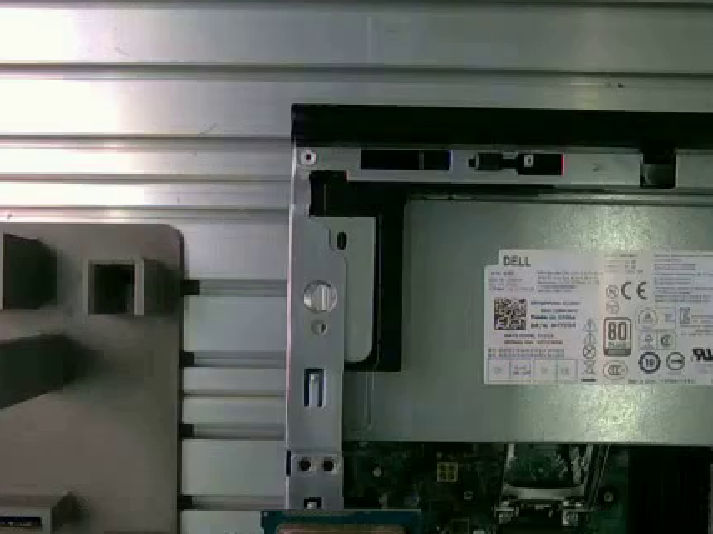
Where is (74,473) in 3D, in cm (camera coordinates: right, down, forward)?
(-15.4, 11.2, 34.3)

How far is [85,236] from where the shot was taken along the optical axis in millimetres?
351

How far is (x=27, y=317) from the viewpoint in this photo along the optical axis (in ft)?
1.134

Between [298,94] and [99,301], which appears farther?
[298,94]

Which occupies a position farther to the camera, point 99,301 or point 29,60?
point 29,60

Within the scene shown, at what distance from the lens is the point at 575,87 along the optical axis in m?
0.380

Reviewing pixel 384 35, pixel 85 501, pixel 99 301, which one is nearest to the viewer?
pixel 99 301

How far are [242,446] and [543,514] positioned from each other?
164 millimetres

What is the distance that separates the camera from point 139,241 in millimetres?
353

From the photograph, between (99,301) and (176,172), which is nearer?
(99,301)

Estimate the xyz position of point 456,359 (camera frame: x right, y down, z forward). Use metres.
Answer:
(0.048, 0.045, 0.322)

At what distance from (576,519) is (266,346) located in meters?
0.189

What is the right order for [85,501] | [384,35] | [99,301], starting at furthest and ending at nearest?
[384,35]
[85,501]
[99,301]

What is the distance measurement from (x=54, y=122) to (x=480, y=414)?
0.907 ft

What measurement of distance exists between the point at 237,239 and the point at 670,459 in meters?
0.258

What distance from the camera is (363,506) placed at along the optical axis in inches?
13.31

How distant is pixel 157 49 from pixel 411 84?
0.142 meters

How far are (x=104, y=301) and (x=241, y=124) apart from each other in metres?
0.123

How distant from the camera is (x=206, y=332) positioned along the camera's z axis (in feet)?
1.164

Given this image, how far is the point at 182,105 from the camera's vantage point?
365 millimetres

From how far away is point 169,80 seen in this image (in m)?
0.365

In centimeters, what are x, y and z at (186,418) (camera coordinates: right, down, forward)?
(-9.3, 8.2, 35.0)

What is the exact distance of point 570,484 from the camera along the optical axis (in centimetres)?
35.0
